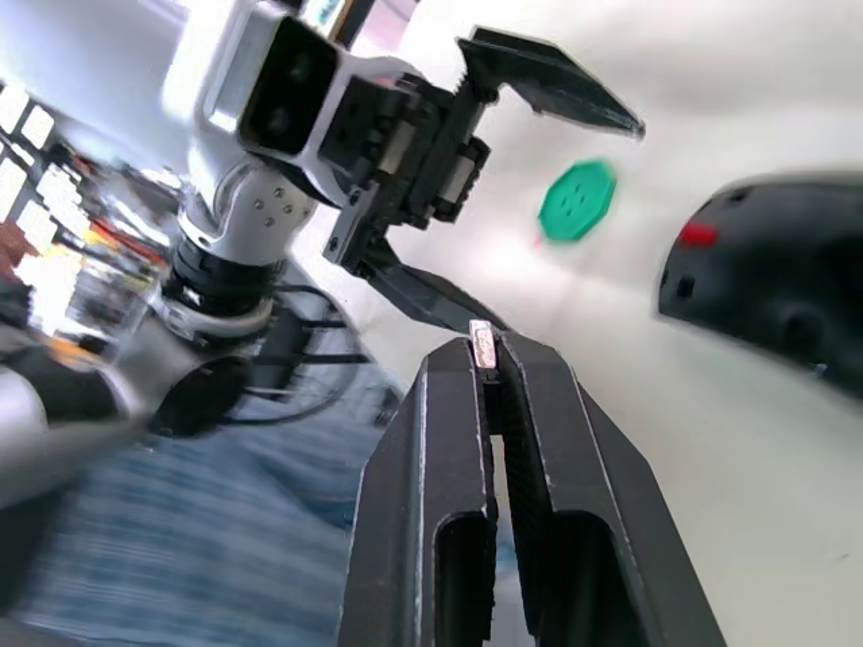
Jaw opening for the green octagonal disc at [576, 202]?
I'd say 0.046 m.

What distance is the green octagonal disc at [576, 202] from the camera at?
It's 0.278 m away.

